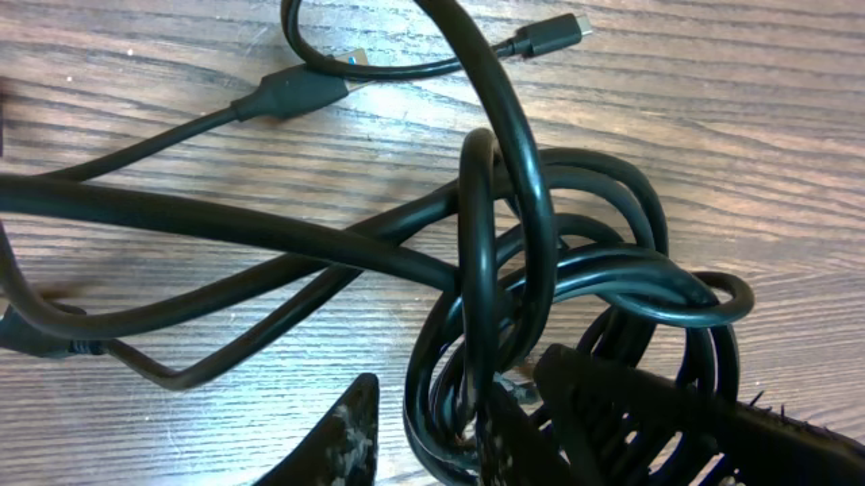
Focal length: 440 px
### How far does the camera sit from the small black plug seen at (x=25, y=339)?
Roughly 14.5 cm.

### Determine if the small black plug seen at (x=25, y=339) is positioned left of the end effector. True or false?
True

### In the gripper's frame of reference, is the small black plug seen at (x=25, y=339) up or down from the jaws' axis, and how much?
Down: 2.0 cm.

